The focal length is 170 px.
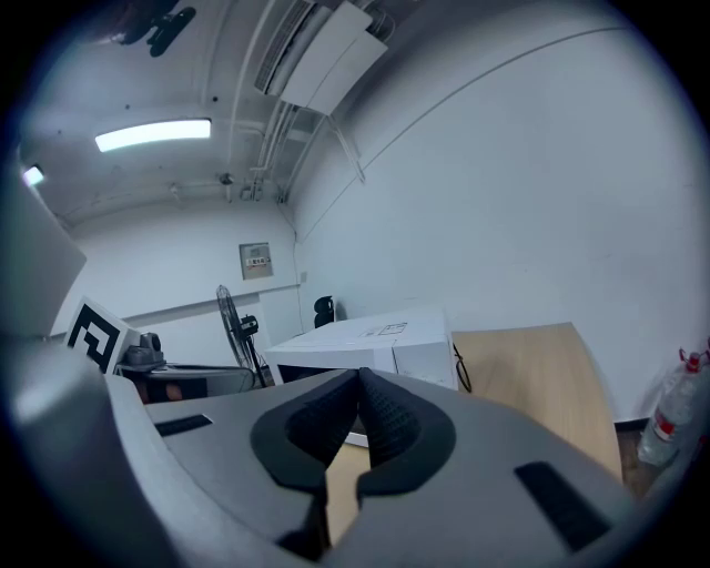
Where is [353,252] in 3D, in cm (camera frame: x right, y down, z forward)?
(-3.9, -32.9, 166.3)

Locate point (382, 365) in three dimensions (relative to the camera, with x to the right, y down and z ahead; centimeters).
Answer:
(4.1, 13.3, 26.3)

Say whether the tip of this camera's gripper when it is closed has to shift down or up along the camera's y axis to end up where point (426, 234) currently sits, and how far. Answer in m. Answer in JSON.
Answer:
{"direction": "up", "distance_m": 0.389}

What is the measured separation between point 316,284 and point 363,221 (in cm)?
123.6

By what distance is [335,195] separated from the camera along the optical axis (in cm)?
174.9

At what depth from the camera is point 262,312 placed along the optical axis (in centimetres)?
240.2

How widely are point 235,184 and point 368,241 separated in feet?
7.767

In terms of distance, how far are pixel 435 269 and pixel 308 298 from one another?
2.019 m

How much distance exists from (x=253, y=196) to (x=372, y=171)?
227.4 centimetres

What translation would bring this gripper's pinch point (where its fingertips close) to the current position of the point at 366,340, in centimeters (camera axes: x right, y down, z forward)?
(2.6, 5.6, 21.9)

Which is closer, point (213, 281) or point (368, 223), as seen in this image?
point (368, 223)

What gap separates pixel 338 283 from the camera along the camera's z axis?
193.8 centimetres

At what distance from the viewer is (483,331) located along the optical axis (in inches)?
31.98

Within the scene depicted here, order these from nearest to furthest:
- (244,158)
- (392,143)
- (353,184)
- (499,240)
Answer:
(499,240)
(392,143)
(353,184)
(244,158)

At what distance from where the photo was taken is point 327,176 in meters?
1.805

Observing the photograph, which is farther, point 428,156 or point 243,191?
point 243,191

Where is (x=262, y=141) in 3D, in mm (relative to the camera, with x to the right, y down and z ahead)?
(-1273, -1934, 1670)

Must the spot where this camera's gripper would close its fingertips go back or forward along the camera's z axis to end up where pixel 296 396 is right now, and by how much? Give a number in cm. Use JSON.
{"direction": "back", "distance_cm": 3.2}

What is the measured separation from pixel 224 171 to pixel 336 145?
1717 mm

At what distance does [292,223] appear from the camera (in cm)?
283.5

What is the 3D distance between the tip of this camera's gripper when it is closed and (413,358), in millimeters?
171

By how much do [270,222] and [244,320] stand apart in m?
2.000

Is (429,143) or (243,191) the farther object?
(243,191)

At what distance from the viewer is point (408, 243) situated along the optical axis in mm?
1167

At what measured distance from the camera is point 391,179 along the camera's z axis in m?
1.176

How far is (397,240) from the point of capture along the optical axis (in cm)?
123.5

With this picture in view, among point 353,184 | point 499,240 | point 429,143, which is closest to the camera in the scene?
point 499,240
